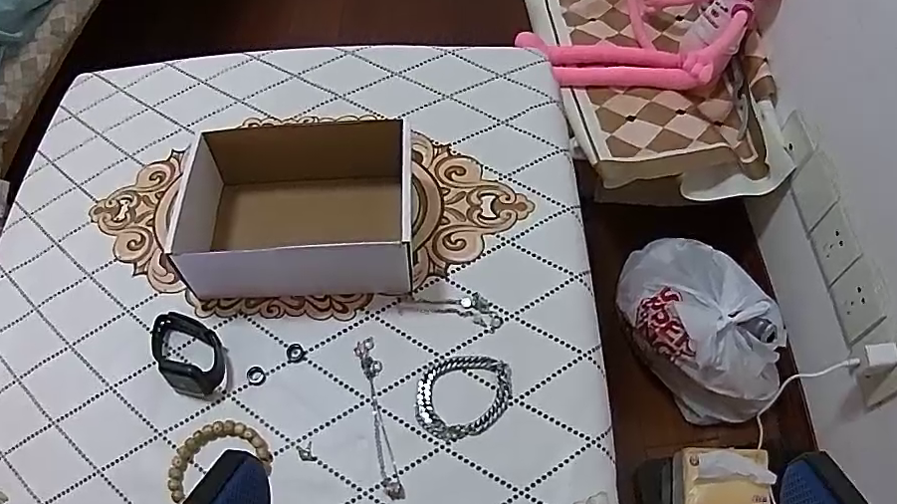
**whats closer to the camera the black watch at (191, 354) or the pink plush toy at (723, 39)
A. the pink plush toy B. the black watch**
B. the black watch

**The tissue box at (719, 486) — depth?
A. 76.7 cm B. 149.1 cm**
A. 76.7 cm

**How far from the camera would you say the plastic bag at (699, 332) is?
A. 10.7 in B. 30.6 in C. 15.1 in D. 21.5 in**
B. 30.6 in

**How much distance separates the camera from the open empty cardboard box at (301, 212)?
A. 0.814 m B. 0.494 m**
B. 0.494 m

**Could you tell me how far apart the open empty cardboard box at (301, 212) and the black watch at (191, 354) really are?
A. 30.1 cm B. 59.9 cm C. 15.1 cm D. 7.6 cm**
C. 15.1 cm

